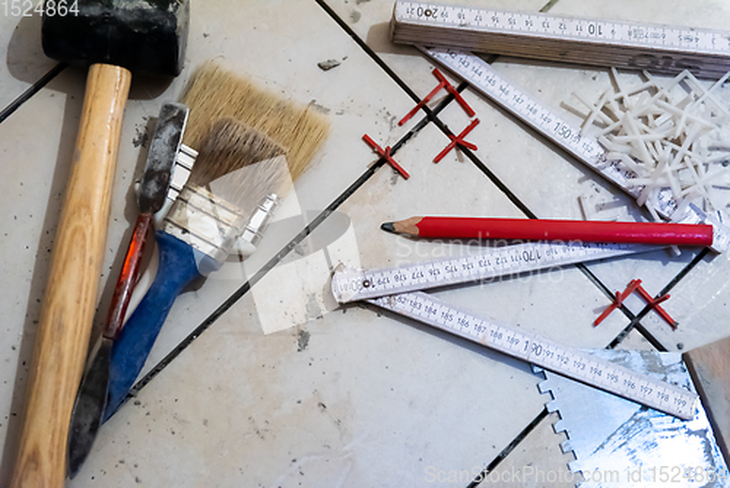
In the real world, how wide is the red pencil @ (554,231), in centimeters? 1.0 centimeters
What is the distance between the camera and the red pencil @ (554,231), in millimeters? 411 millimeters
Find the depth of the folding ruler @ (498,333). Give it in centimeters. 41.4 centimeters
